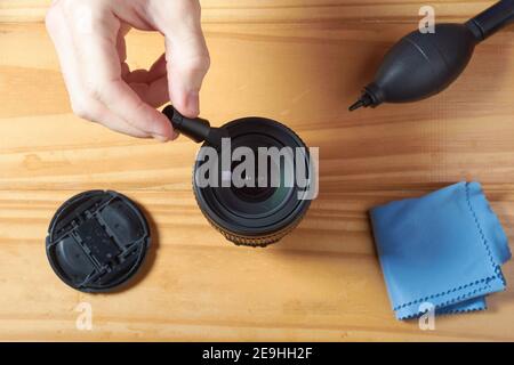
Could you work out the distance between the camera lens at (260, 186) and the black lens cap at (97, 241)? Around 12.3 centimetres.
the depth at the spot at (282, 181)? Around 56.1 centimetres.
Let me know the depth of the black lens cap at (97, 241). Around 60.9 centimetres.
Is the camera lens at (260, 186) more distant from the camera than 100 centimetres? No.
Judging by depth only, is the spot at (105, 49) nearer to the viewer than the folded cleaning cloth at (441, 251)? Yes.
